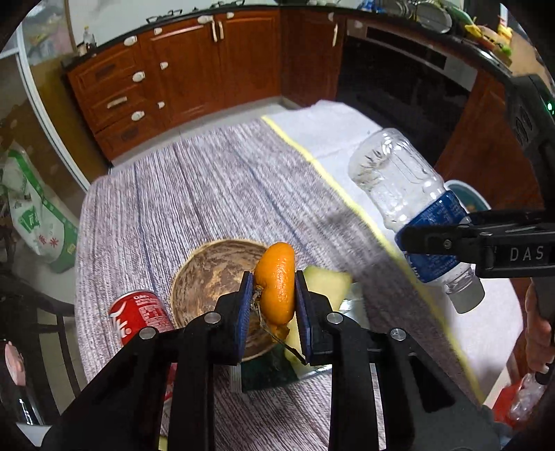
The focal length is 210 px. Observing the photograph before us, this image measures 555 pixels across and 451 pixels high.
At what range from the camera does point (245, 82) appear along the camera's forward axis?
1126mm

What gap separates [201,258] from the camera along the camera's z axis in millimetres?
181

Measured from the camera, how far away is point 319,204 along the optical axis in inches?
9.85

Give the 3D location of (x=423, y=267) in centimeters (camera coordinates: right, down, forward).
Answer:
(10.4, 2.9, 11.7)

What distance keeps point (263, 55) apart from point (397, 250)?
1349 millimetres

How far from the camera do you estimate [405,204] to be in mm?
127

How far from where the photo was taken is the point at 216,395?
13.8 centimetres

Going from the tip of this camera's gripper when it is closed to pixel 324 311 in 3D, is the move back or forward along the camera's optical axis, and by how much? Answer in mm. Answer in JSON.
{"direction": "back", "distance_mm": 48}

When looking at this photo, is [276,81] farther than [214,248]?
Yes

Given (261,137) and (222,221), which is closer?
(222,221)

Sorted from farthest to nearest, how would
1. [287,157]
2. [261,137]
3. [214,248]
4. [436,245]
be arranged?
[261,137]
[287,157]
[214,248]
[436,245]

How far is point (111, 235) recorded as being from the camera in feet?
0.745

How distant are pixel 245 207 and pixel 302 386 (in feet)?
0.654

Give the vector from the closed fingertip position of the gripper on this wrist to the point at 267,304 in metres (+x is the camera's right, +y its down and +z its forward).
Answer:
(-0.002, 0.005, -0.027)

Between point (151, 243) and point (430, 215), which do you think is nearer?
point (430, 215)

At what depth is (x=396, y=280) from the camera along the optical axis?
0.637 ft

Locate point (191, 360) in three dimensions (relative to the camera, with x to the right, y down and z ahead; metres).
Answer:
(-0.025, 0.042, 0.053)

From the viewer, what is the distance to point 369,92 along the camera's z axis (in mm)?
728

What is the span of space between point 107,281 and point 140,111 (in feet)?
3.740

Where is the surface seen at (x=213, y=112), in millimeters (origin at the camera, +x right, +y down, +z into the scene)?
(-370, -721, 1189)

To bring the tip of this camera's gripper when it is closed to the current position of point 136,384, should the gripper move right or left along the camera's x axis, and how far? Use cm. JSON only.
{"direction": "left", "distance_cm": 4.0}

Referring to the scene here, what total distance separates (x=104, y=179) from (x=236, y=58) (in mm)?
1118

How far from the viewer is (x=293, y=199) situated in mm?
255

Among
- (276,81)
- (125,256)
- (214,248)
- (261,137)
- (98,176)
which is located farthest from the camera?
(276,81)

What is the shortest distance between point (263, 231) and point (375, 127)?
326mm

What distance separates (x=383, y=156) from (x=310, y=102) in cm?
120.7

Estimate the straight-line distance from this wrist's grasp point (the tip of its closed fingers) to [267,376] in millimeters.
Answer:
80
